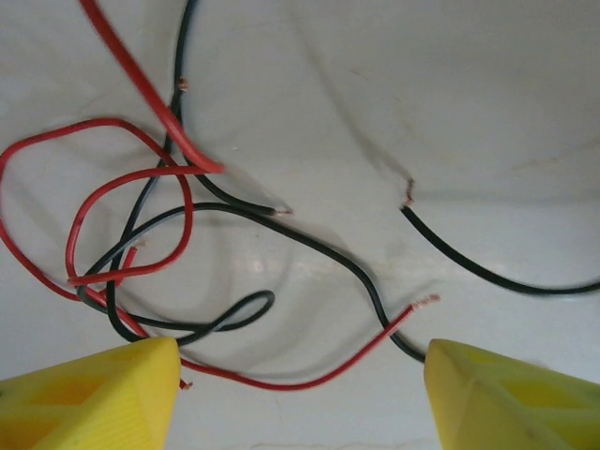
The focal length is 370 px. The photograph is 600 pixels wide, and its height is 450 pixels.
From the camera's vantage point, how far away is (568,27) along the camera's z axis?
107 mm

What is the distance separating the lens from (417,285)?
0.147m

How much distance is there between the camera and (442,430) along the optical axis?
0.283ft

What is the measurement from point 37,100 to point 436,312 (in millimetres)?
189

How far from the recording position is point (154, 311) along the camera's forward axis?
0.183 m

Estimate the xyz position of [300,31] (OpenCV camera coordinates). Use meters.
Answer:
(0.001, -0.065, 0.123)

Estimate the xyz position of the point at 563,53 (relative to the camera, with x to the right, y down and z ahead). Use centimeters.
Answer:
(8.0, -5.1, 10.9)

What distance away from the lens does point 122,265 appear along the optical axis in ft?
0.573

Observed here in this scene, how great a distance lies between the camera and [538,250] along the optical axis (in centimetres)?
13.1

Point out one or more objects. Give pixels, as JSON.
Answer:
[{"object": "red cable", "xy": [307, 385]}, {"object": "black cable", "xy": [361, 273]}]

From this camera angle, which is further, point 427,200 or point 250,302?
point 250,302

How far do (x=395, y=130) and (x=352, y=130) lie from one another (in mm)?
15

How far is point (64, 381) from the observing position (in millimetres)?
72

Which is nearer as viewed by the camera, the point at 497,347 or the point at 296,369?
the point at 497,347

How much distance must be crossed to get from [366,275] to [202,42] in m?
0.107

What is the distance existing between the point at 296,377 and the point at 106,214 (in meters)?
0.118

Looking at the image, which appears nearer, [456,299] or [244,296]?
[456,299]

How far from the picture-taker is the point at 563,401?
0.220 ft
